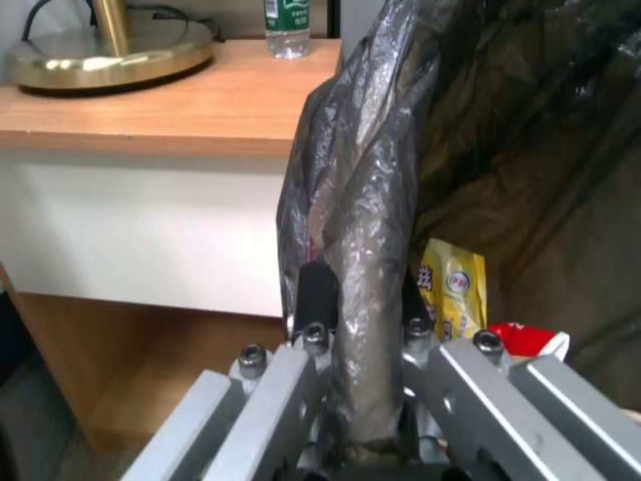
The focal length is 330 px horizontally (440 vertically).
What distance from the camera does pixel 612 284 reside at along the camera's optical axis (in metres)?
0.21

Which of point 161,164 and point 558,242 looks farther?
point 161,164

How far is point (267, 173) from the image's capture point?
0.26m

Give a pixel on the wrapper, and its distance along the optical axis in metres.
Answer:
(455, 294), 0.252 metres

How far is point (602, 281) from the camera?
0.708 feet

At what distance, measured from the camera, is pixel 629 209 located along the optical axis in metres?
0.20

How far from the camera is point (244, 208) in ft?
0.92

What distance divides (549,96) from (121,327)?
0.63 meters

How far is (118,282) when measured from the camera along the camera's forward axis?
355 mm

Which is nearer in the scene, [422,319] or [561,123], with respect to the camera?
[422,319]

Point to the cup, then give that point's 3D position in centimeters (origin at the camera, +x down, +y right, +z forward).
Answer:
[528, 337], at (4.9, 14.7, 22.7)

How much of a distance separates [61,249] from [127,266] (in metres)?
0.07

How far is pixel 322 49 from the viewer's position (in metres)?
0.45

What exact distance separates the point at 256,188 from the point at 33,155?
208 mm

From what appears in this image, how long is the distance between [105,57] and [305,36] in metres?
0.23

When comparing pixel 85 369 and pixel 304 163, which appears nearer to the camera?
pixel 304 163

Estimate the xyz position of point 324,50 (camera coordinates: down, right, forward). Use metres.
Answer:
(-0.202, 0.008, 0.454)

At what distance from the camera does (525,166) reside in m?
0.22

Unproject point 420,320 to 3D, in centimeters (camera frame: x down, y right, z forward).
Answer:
(1.9, 3.4, 10.9)

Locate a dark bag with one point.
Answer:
[360,220]
